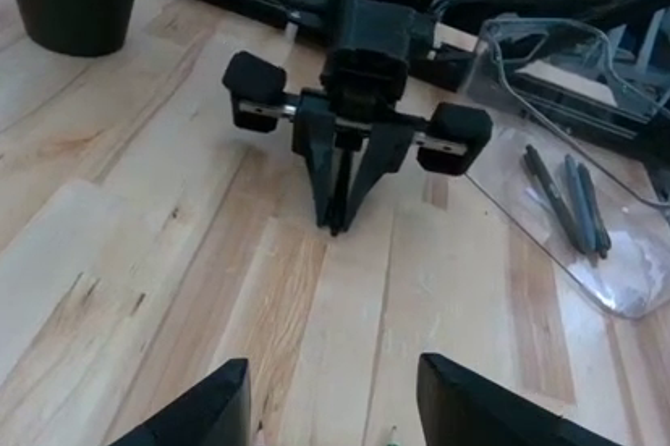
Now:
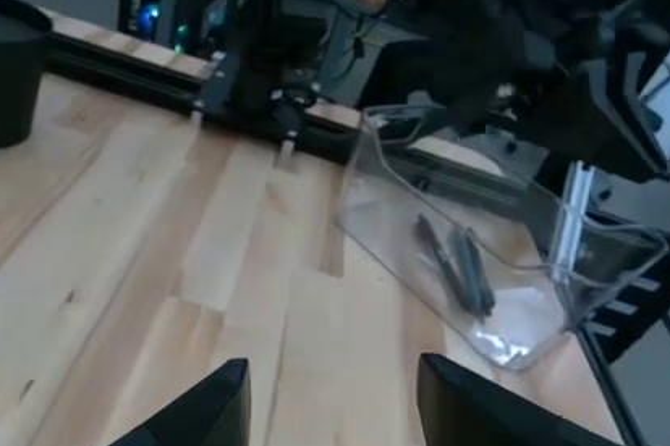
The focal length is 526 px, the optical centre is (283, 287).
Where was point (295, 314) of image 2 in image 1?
[399, 244]
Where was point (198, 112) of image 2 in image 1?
[293, 24]
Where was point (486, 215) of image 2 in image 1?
[601, 150]
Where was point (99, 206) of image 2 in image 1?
[198, 120]
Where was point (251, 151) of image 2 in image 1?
hidden
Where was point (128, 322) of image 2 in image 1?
[233, 241]
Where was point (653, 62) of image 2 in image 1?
out of view
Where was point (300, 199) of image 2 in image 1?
hidden
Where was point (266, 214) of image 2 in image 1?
hidden
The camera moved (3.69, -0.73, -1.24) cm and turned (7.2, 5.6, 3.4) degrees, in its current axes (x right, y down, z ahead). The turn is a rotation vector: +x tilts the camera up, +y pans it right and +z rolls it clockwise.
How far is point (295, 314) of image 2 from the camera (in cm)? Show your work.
Match in image 1: (399, 244)
Lens distortion: small
Corrected for the turn = (399, 244) rotated by (-7.2, -5.6, -3.4) degrees = (345, 305)
Shift in x = 345 − 295 = 50 px
Pixels from centre = 345 − 283 = 62 px
Depth = (focal length × move right − pixels from centre × move ahead) ÷ shift = (526 × 3.69 − 62 × (-1.24)) ÷ 50 = (1940.94 − (-76.88)) ÷ 50 = 2017.82 ÷ 50 = 40.4 cm
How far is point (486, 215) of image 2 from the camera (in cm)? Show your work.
Match in image 1: (601, 150)
Lens distortion: small
Corrected for the turn = (601, 150) rotated by (-7.2, -5.6, -3.4) degrees = (522, 208)
Shift in x = 522 − 486 = 36 px
Pixels from centre = 522 − 283 = 239 px
Depth = (focal length × move right − pixels from centre × move ahead) ÷ shift = (526 × 3.69 − 239 × (-1.24)) ÷ 36 = (1940.94 − (-296.36)) ÷ 36 = 2237.3 ÷ 36 = 62.1 cm
